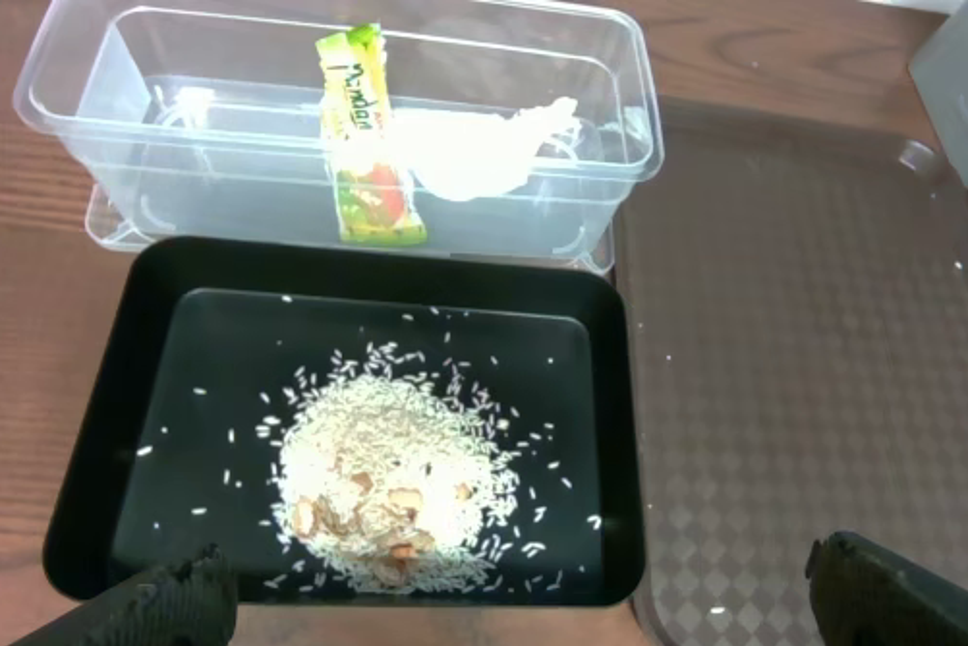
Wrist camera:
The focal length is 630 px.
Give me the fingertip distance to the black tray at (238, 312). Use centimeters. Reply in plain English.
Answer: Distance is 32.0 cm.
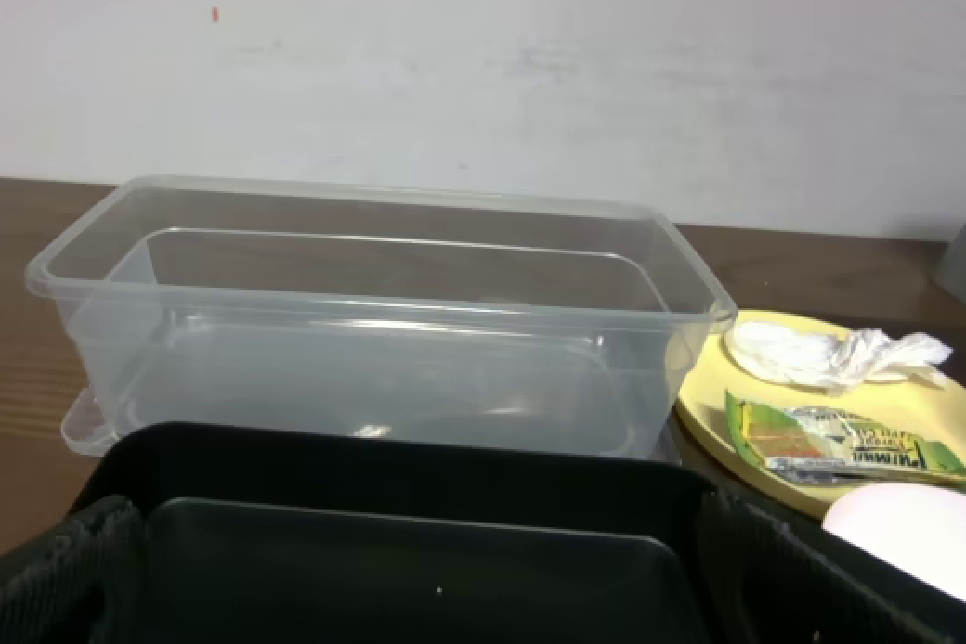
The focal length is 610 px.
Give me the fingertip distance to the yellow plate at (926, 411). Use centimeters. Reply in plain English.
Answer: Distance is 41.7 cm.
